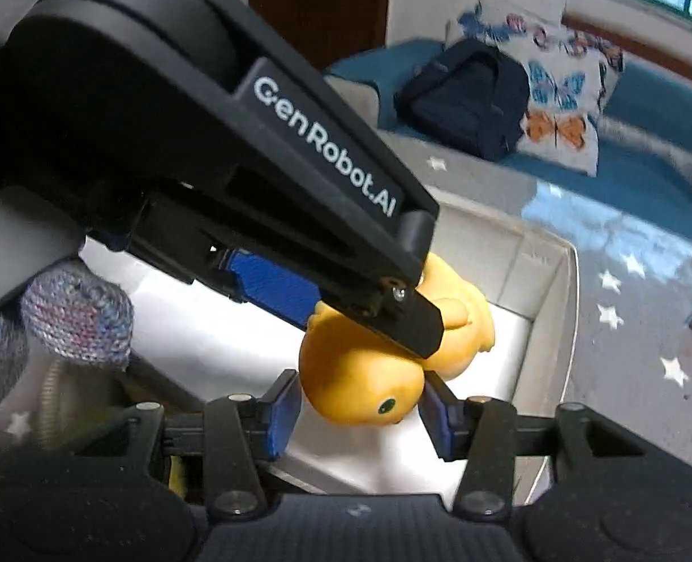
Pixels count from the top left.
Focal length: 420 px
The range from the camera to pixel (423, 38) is 59 inches.
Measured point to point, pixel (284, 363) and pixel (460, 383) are 4 inches apart.
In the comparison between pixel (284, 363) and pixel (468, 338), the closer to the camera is pixel (468, 338).
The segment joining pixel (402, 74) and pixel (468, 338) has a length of 48 inches.
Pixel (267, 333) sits 10 inches from the camera.
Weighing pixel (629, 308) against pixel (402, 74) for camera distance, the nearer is pixel (629, 308).
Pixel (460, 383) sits 9 inches from the camera.
